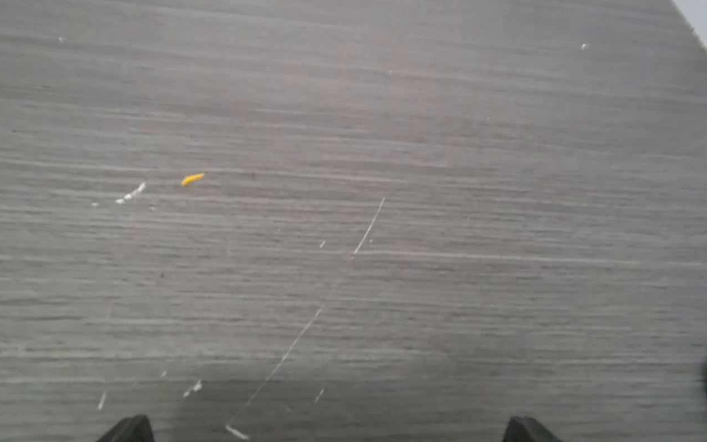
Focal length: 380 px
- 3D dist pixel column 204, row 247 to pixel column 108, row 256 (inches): 1.3
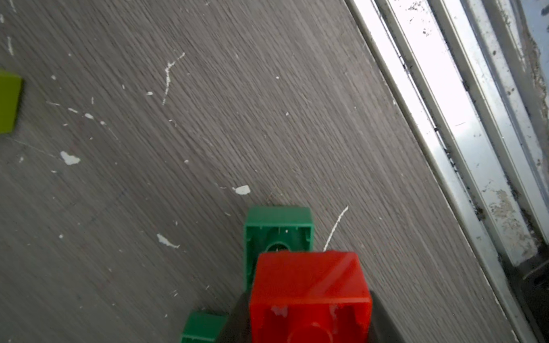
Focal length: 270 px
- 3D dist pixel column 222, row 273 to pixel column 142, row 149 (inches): 3.7
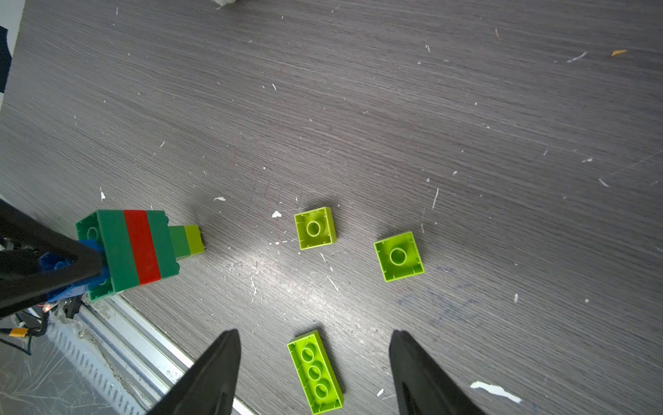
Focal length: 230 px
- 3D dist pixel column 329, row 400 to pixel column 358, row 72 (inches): 11.5
